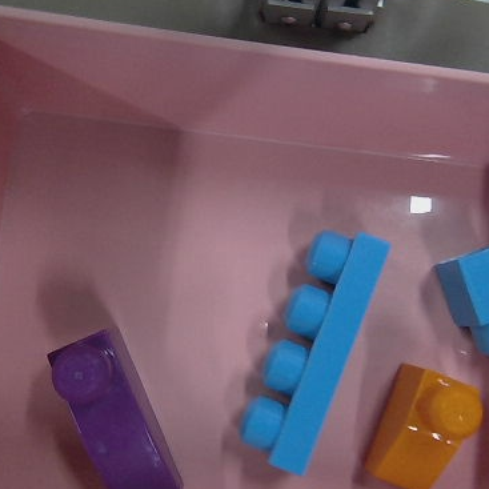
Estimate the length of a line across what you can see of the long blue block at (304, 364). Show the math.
True span ≈ 12.4 cm
Opposite edges: (269, 460), (353, 238)
Span in the image = sqrt((353 - 269)^2 + (460 - 238)^2) = 237 px
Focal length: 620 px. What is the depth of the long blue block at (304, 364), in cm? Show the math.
Depth = focal length * true span / span in the image = 620 * 12.4 / 237 = 32.4 cm
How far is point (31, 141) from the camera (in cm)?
34.9
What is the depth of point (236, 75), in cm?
28.4
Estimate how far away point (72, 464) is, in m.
0.335
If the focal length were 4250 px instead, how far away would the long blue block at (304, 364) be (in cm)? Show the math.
Depth = focal length * true span / span in the image = 4250 * 12.4 / 237 = 222.4 cm
